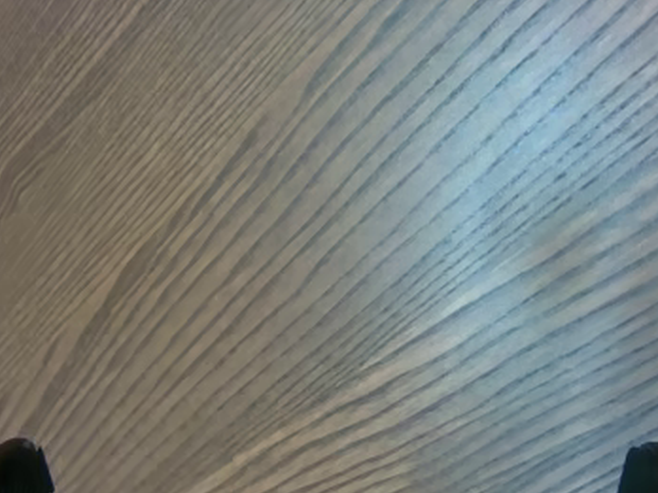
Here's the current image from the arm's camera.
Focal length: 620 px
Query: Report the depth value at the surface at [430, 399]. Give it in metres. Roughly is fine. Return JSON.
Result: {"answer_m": 0.27}
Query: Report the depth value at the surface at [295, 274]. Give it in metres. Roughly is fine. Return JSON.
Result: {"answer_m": 0.29}
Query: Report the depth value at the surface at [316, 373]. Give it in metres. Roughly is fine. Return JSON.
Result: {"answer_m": 0.29}
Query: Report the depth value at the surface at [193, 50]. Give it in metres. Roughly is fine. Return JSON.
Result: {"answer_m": 0.30}
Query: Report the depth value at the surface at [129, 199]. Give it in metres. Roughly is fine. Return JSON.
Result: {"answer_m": 0.33}
